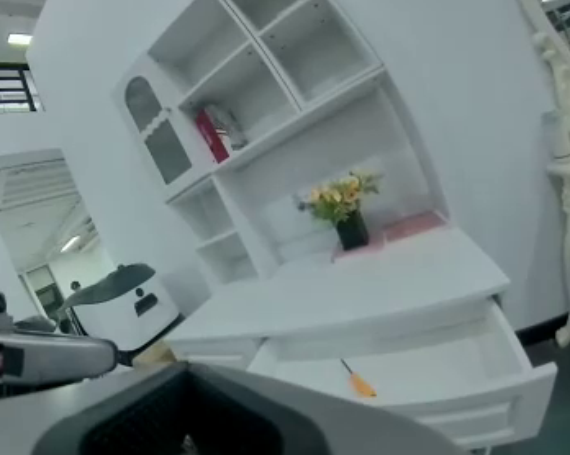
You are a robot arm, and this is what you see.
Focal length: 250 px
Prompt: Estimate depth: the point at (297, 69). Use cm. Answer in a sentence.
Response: Relative to the camera, the point at (297, 69) sits at a depth of 99.6 centimeters.

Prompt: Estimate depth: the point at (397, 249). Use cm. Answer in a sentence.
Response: Relative to the camera, the point at (397, 249) sits at a depth of 82.5 centimeters.

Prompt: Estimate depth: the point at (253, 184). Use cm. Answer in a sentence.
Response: Relative to the camera, the point at (253, 184) sits at a depth of 119.8 centimeters.

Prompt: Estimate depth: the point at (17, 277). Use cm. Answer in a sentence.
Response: Relative to the camera, the point at (17, 277) sits at a depth of 100.4 centimeters.

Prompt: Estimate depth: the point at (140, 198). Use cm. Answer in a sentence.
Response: Relative to the camera, the point at (140, 198) sits at a depth of 143.0 centimeters.

